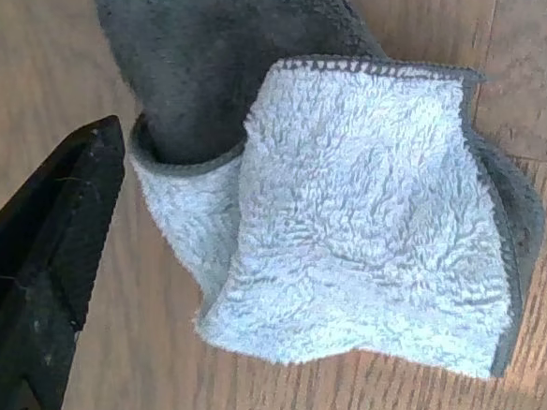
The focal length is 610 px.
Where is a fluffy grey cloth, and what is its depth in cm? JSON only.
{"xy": [347, 214], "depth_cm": 16.8}
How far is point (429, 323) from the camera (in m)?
0.18
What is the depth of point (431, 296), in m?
0.18
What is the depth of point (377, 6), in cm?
19.6
